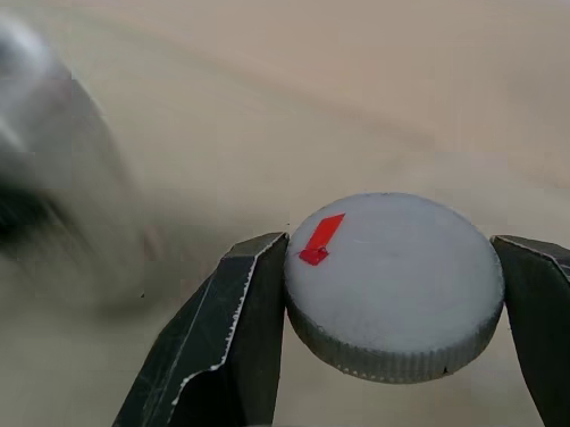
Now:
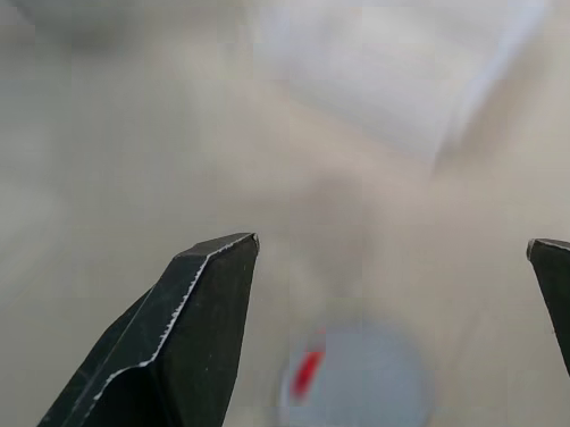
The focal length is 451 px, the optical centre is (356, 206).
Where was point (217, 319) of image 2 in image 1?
on the gripper
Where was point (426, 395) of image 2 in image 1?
out of view
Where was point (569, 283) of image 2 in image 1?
on the gripper
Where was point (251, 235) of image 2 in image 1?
on the gripper
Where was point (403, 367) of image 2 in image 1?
out of view
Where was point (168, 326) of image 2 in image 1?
on the gripper
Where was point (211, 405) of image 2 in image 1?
on the gripper
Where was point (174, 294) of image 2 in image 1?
on the gripper
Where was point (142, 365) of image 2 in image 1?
on the gripper
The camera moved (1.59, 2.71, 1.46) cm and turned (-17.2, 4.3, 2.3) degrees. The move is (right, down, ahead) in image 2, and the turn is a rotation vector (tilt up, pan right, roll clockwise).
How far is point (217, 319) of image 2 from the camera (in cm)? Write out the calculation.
Match in image 1: it moves with the camera, so can't triangulate
Depth by eye ~ 7.6 cm
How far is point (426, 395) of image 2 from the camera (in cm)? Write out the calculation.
Match in image 1: out of view, so can't triangulate
Depth by eye ~ 14.5 cm
